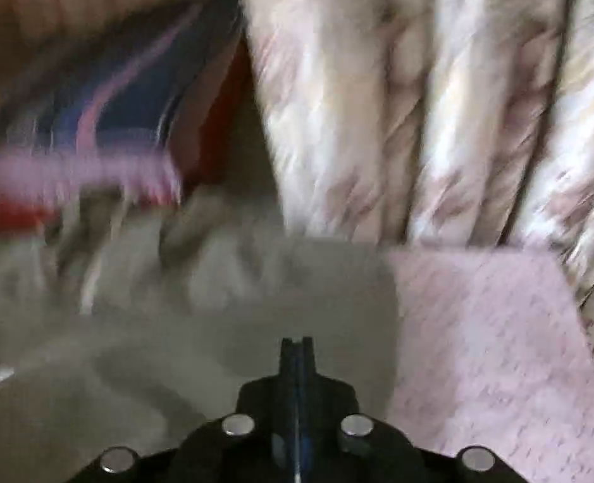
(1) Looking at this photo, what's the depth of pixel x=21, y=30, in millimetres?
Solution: 2432mm
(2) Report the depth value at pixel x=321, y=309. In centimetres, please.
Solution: 27.5cm
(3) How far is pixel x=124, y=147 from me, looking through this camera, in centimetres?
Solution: 104.5cm
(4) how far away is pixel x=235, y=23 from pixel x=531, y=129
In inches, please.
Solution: 71.5in
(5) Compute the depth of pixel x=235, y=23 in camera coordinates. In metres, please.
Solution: 1.665m
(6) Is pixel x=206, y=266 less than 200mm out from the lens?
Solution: No
